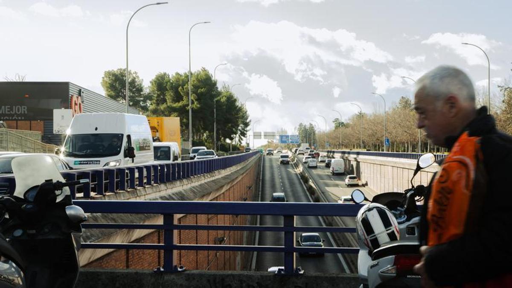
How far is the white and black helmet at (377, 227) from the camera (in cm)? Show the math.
Opposite edges: (372, 203), (372, 251)
Physical size ≈ 27.4 cm
Size in pixels = 251 − 203 = 48 px
Focal length ≈ 550 px
Depth = focal length × physical size / size in pixels = 550 × 27.4 / 48 = 314.0 cm
